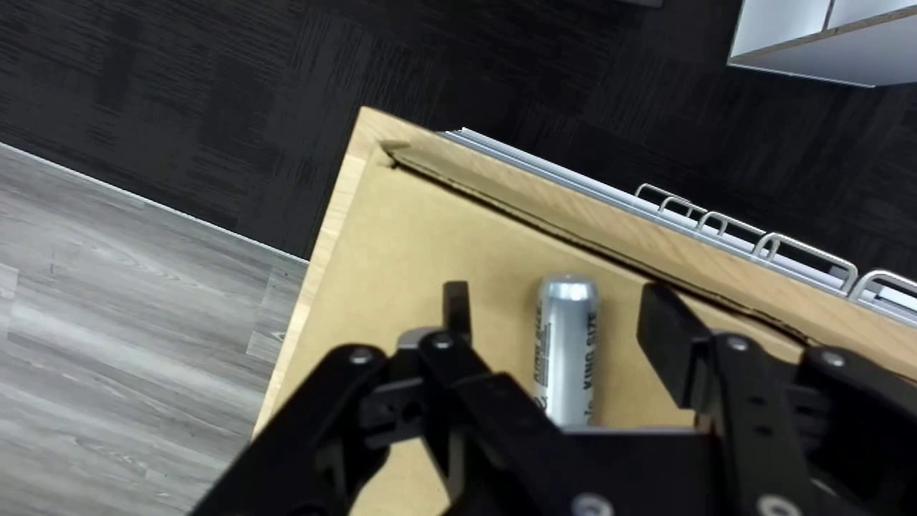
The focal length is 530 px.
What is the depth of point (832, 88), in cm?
105.4
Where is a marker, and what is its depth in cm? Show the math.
Position in the image: (569, 345)
Edges: (535, 350), (593, 352)
Span in the image = √((593 - 535)² + (352 - 350)²) = 58 px
Real span ≈ 1.9 cm
Distance = focal length · real span / span in the image = 530 · 1.9 / 58 = 17.4 cm
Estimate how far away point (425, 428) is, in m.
0.120
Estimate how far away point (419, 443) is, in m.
0.205
